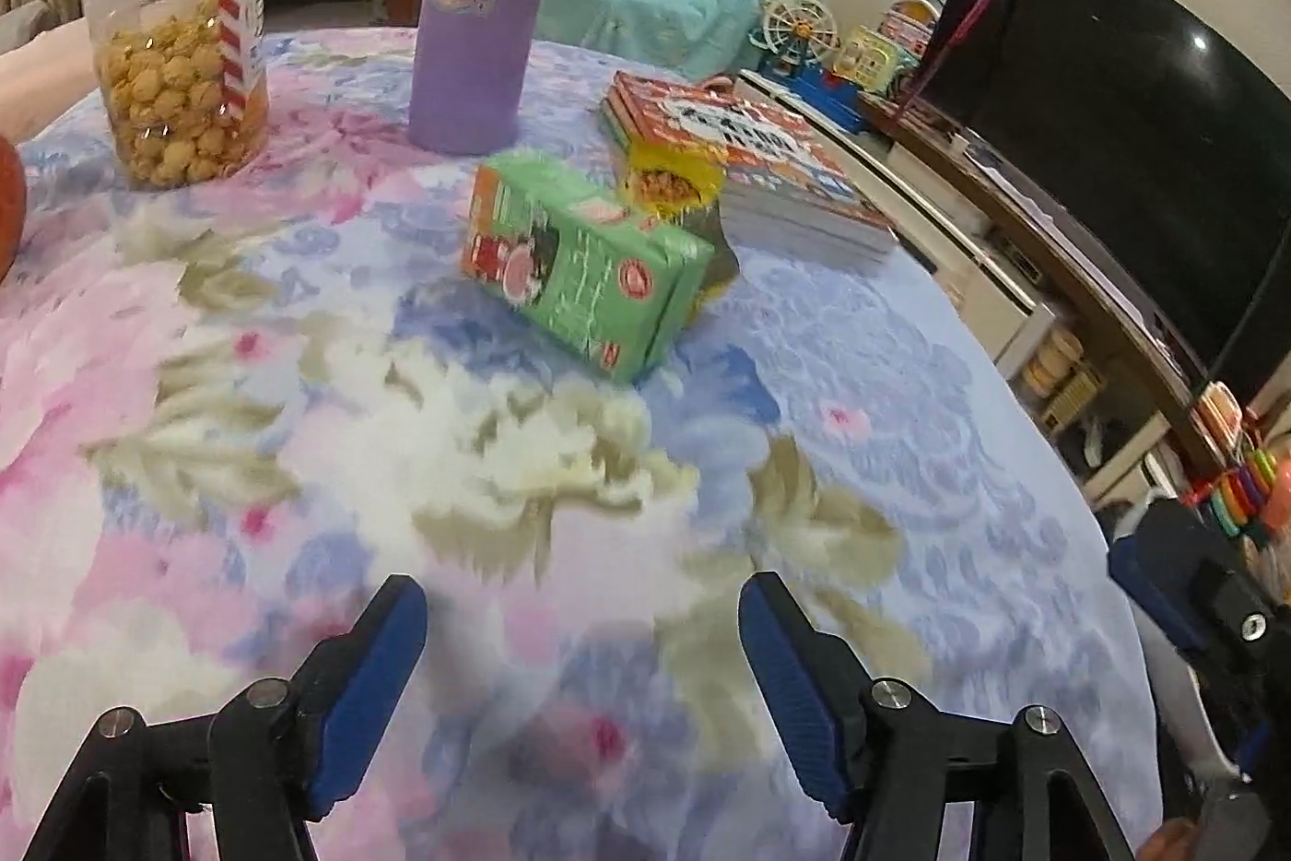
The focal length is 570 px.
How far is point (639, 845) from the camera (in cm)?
10.2
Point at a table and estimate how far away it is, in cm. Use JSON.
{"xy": [882, 402], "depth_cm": 21.9}
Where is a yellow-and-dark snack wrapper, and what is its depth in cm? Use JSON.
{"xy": [672, 190], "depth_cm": 21.4}
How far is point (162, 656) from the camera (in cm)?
10.2
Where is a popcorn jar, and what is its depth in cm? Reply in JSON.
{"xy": [177, 38], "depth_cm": 16.1}
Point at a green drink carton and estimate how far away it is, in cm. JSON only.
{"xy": [582, 273], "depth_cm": 17.9}
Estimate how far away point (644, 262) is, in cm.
16.4
